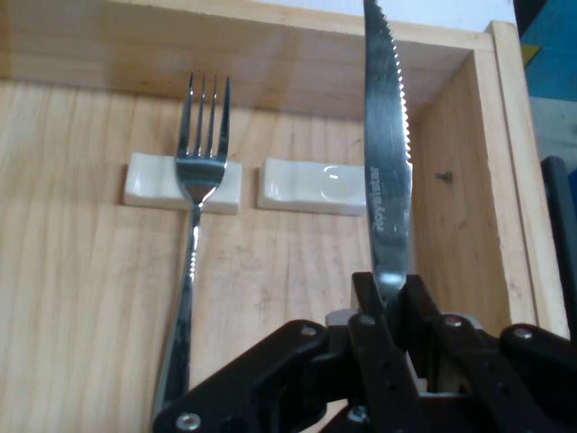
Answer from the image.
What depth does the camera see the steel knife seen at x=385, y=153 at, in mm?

177

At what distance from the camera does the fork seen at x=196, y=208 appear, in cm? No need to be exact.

36

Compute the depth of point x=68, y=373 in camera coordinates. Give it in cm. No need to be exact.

32

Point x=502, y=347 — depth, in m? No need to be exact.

0.13

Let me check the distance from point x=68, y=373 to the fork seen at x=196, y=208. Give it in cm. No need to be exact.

12

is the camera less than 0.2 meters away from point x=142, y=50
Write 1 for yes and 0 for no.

0

